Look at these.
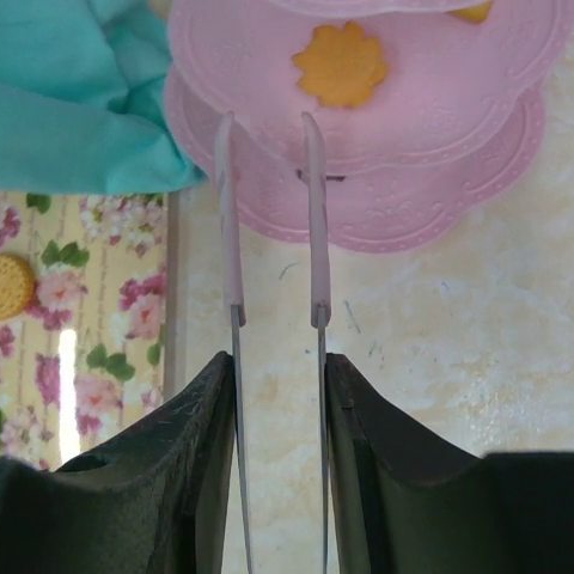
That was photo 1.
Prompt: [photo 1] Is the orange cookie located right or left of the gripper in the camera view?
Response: Left

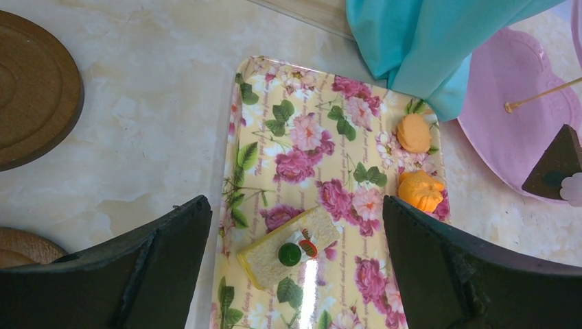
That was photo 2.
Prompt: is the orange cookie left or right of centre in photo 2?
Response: Right

